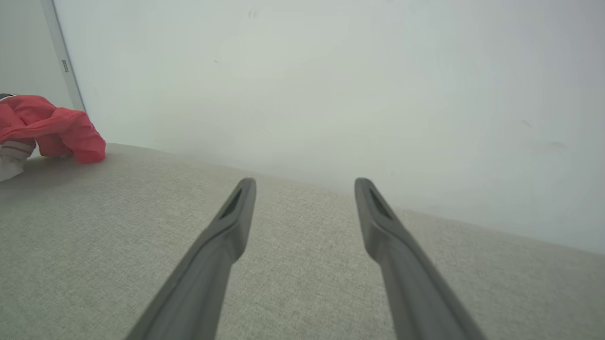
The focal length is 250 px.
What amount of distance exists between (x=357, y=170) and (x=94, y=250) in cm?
43.5

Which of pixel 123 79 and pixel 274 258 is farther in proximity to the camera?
pixel 123 79

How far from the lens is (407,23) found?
1.307 ft

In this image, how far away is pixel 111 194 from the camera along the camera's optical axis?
0.339 meters

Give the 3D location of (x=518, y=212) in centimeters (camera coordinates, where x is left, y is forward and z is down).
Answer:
(-38.0, 42.4, 7.4)

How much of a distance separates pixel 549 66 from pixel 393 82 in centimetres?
22.0

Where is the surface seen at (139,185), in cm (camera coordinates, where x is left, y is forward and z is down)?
(24.4, 37.0, 2.2)

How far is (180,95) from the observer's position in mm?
661

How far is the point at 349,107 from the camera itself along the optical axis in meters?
0.485

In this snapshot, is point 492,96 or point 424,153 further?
point 424,153

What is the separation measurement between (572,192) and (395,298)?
0.516 meters

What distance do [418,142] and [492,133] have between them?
11.3cm

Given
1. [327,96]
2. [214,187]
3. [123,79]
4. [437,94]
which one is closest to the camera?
[214,187]

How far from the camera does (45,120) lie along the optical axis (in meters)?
0.339

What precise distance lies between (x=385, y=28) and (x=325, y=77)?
130 mm

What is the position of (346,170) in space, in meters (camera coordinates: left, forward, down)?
(-0.093, 0.534, 0.001)

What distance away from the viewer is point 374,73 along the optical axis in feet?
1.460

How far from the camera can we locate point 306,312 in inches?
7.25

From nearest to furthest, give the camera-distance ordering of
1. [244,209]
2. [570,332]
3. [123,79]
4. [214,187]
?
[244,209], [570,332], [214,187], [123,79]

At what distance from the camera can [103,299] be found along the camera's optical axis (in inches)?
7.42

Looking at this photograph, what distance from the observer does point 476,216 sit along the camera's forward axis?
456 mm

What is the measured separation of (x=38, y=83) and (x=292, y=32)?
0.821 m

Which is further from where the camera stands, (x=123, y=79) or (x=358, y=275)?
(x=123, y=79)
